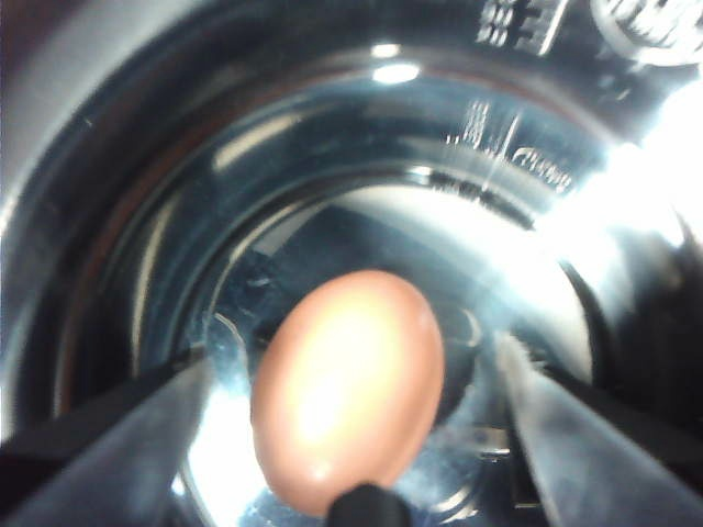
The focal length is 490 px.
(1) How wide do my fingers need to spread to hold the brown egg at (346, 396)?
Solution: 4.2 cm
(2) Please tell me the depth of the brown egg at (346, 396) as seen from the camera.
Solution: 10.1 cm
